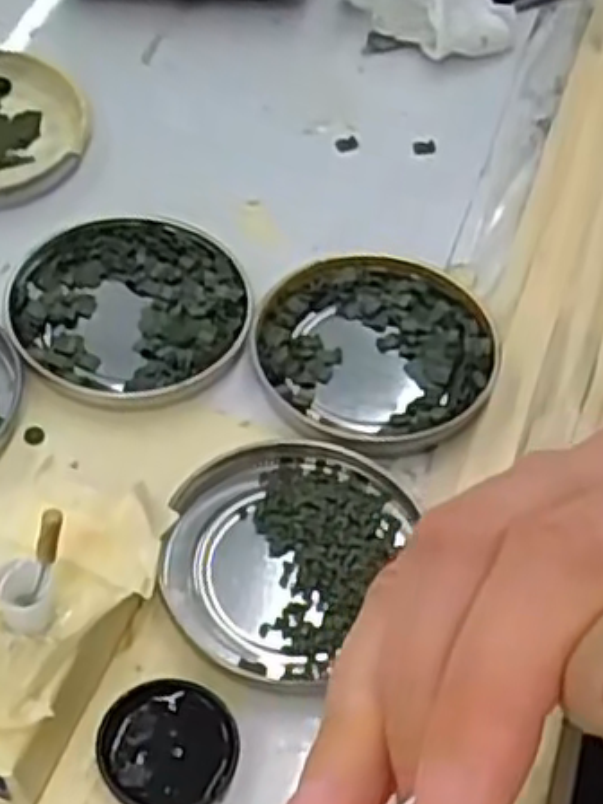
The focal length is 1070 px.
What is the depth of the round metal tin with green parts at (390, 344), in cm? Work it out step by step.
Opposite edges: (252, 353), (496, 353)
Actual span ~ 8.0 cm
Apparent span = 496 - 252 = 244 px
Depth = focal length * actual span / apparent span = 1070 * 8.0 / 244 = 35.1 cm
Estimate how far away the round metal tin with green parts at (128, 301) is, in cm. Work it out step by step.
Opposite edges: (6, 312), (251, 312)
Actual span ~ 8.1 cm
Apparent span = 251 - 6 = 245 px
Depth = focal length * actual span / apparent span = 1070 * 8.1 / 245 = 35.4 cm
